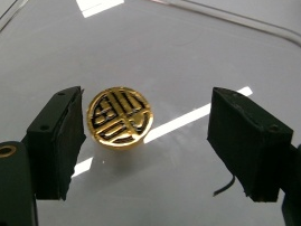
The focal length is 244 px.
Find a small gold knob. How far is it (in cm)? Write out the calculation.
Position in the image: (120, 118)
Opposite edges: (87, 118), (152, 118)
Span in the image = 152 - 87 = 65 px
Physical span ≈ 3.3 cm
Distance = focal length · physical span / span in the image = 244 · 3.3 / 65 = 12.4 cm
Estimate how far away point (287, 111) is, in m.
0.16
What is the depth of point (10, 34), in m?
0.19
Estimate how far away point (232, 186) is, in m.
0.14
